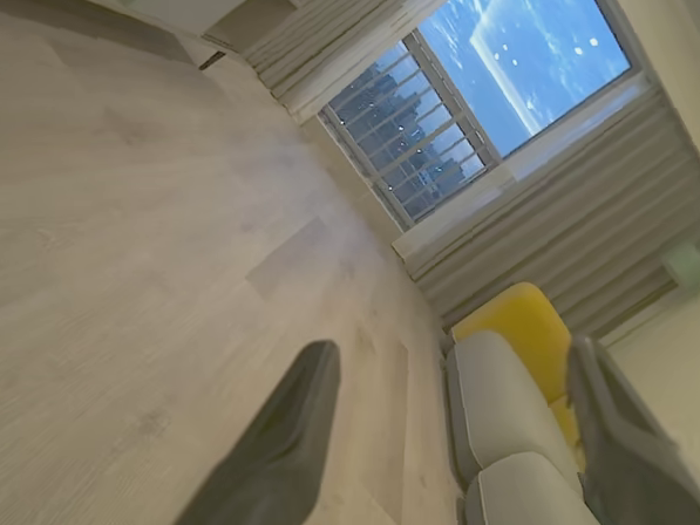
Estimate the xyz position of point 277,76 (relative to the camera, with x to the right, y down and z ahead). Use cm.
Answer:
(-41.2, -108.8, 355.9)

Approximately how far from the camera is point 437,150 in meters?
3.91

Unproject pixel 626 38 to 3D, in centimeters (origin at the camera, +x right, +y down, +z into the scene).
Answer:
(176.8, -147.1, 350.2)

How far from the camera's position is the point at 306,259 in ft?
7.16

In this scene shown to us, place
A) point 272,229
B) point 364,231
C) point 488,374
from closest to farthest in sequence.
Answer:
1. point 272,229
2. point 488,374
3. point 364,231

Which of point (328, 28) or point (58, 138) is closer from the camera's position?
point (58, 138)

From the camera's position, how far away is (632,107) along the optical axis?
3.59 meters

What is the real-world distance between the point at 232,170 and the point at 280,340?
2.577 feet

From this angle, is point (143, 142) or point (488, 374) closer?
point (143, 142)

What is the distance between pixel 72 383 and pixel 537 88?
11.801ft

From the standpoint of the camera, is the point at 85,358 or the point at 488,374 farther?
the point at 488,374

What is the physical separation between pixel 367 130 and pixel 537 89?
1.18m

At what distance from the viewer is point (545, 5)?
11.947 feet

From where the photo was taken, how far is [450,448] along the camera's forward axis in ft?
7.02

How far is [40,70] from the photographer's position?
140.8cm

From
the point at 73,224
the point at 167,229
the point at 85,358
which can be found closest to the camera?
the point at 85,358

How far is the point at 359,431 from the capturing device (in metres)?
1.59

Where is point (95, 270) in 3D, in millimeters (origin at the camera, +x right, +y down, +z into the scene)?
(-443, 15, 1121)

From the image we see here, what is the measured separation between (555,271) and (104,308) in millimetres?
3338

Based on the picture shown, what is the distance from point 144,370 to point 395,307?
1.92 meters

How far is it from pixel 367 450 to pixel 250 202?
0.96 m

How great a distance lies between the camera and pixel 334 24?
3489 mm

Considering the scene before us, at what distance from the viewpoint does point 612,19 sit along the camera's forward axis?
355.1 centimetres
